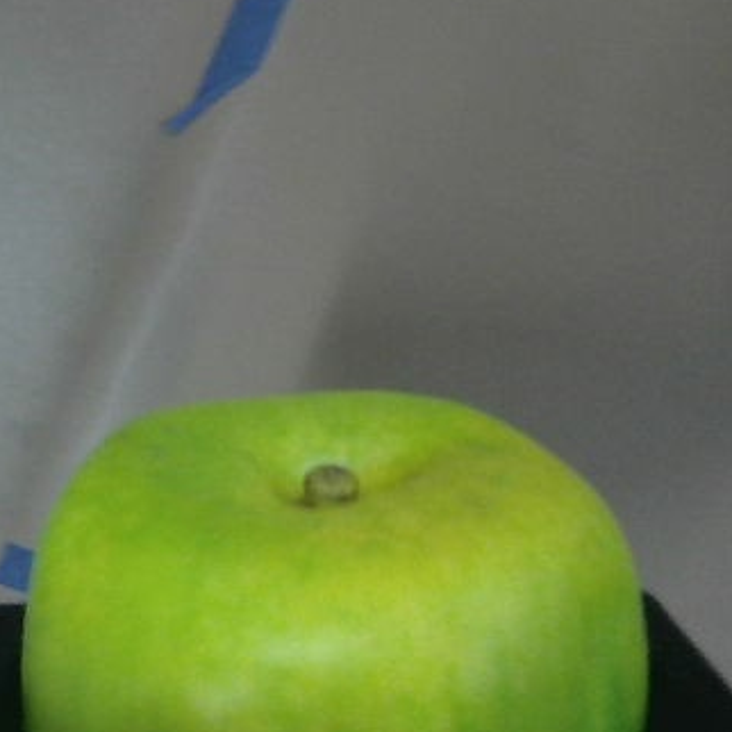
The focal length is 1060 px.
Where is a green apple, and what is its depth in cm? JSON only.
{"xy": [360, 596], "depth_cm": 12.6}
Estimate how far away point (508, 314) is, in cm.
22.3
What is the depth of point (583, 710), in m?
0.128
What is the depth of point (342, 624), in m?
0.123
